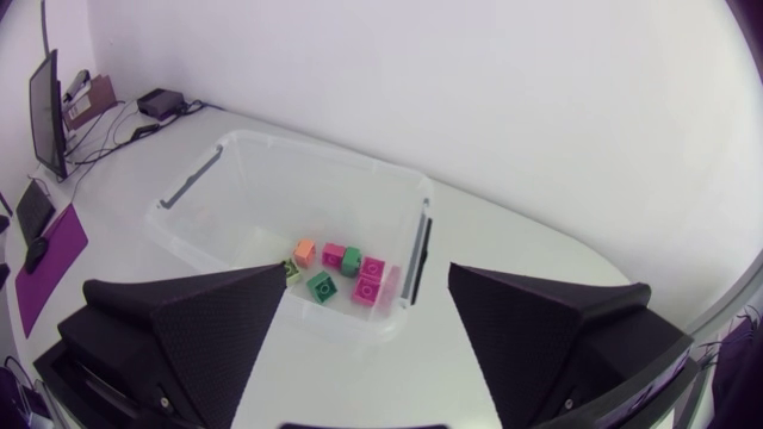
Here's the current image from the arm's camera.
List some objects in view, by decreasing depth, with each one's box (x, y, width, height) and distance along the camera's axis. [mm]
1. clear plastic storage box: [147, 131, 286, 211]; 397 mm
2. pink toy block: [322, 243, 24, 26]; 382 mm
3. pink toy block: [359, 256, 26, 24]; 380 mm
4. pink toy block: [293, 240, 23, 28]; 379 mm
5. green toy block: [340, 247, 21, 31]; 374 mm
6. green toy block: [283, 259, 19, 26]; 373 mm
7. pink toy block: [352, 276, 28, 30]; 358 mm
8. green toy block: [306, 271, 31, 33]; 349 mm

